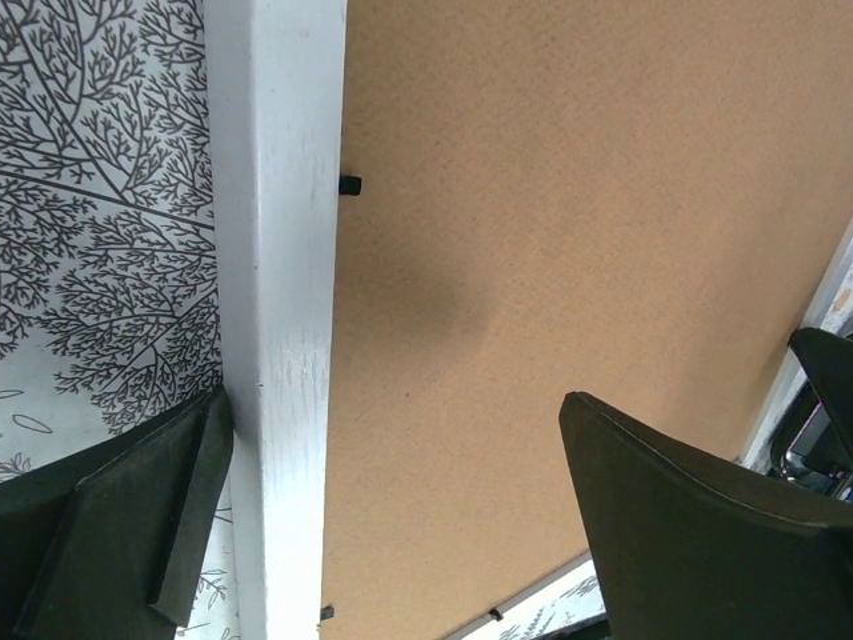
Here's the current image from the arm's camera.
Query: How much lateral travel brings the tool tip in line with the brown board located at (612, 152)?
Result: 65 millimetres right
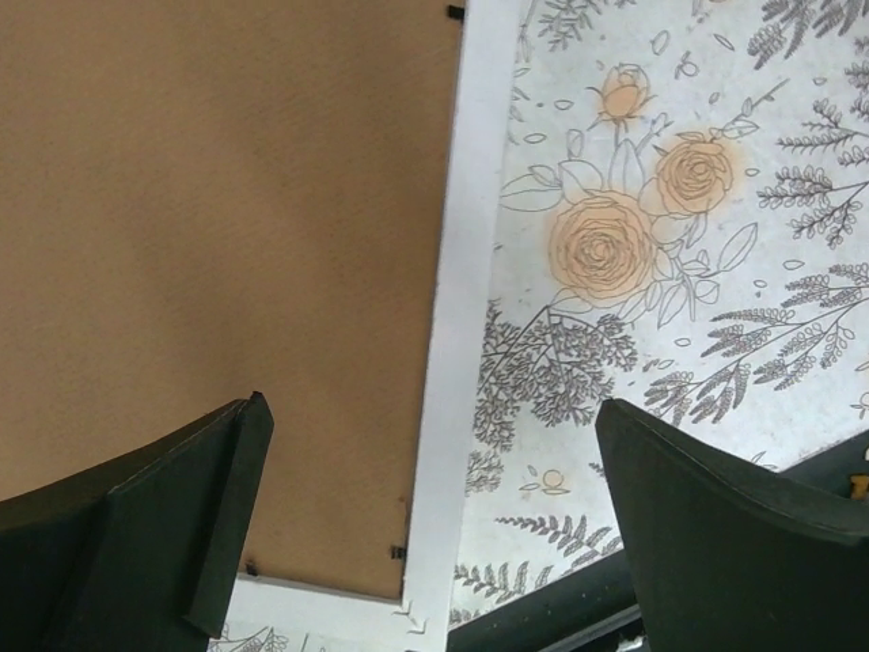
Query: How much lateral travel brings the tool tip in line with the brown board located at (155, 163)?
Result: 101 millimetres left
